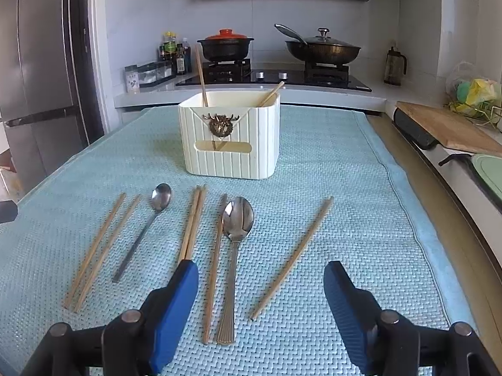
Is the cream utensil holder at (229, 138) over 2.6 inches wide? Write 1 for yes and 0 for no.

1

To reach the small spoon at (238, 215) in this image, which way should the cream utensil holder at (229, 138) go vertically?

down

